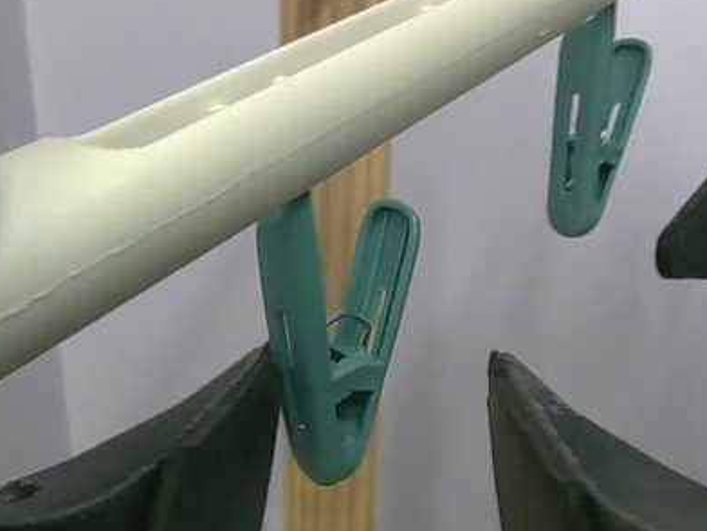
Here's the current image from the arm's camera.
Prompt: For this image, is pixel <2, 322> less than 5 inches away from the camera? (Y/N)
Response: Y

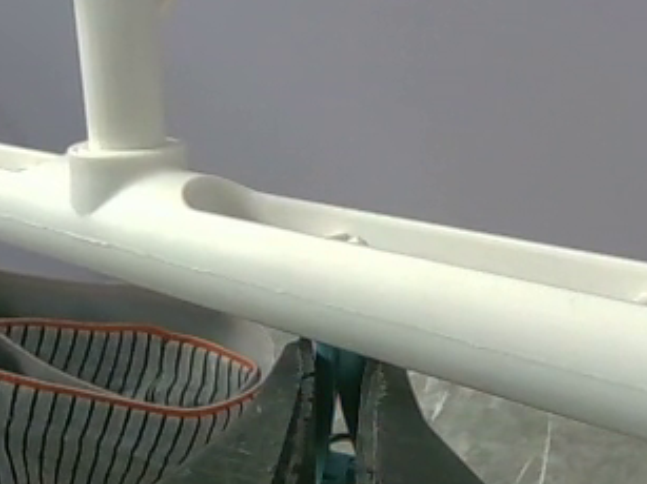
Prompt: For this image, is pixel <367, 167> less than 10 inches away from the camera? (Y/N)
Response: N

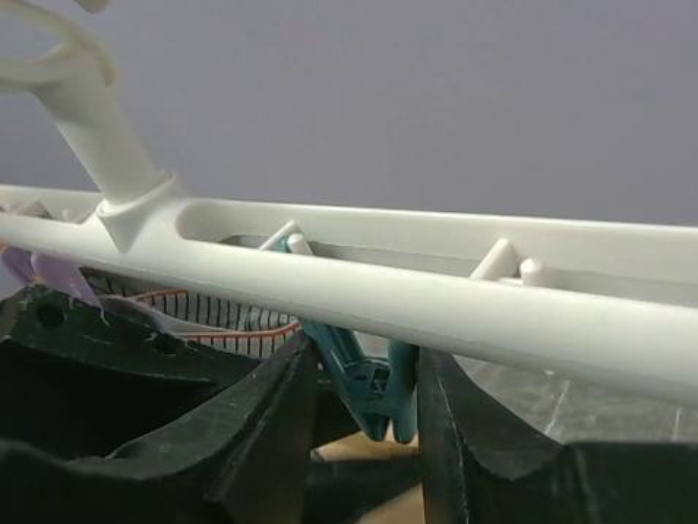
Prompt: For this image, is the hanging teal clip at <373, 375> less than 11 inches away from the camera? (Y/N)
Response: Y

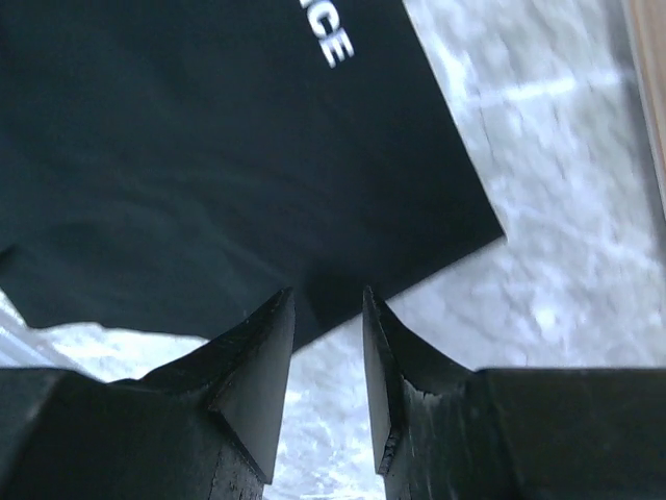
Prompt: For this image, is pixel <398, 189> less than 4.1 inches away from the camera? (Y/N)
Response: N

